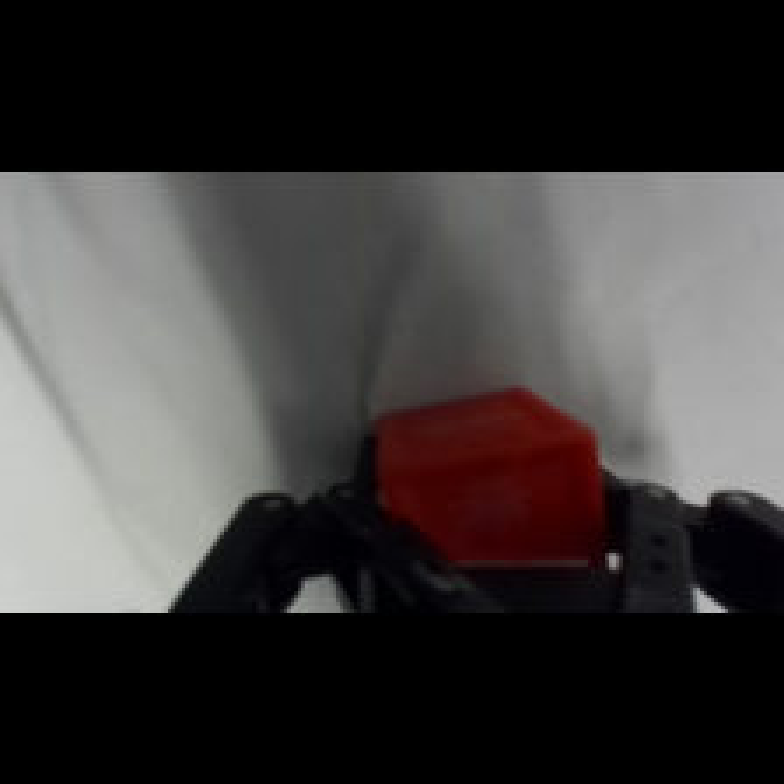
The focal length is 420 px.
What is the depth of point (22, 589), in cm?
16.1
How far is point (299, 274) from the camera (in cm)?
14.0
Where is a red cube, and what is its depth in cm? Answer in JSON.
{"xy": [491, 470], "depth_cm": 10.4}
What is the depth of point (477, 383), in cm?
14.7
